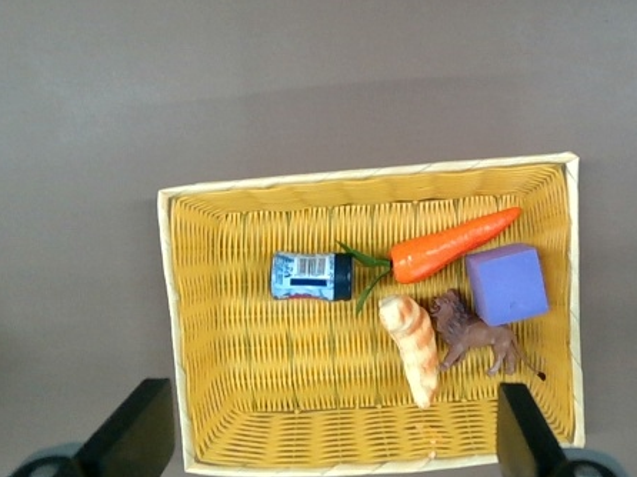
Standing equally far from each, which of the purple block at pixel (506, 276) or the yellow basket at pixel (293, 390) would call for the shorter focal length to fill the shot? the yellow basket
A snug case is made for the purple block at pixel (506, 276) and another for the yellow basket at pixel (293, 390). Which case should the gripper reach for to store the purple block at pixel (506, 276), the smaller box or the bigger box? the smaller box
